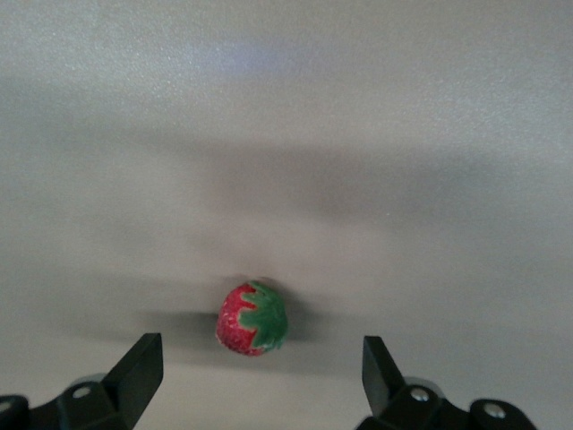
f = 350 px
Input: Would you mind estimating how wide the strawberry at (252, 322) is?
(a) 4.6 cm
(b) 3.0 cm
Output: (b)
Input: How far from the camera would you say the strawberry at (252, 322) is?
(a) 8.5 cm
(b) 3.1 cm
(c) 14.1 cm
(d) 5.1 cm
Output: (c)
